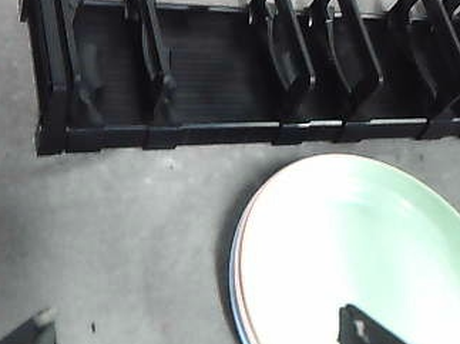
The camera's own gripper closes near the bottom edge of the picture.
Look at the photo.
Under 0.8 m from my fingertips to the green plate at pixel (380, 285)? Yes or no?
Yes
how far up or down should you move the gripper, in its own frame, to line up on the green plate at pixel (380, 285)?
Down: 164 mm
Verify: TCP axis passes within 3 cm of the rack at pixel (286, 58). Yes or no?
No
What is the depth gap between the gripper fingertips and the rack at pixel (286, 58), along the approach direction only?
364 mm
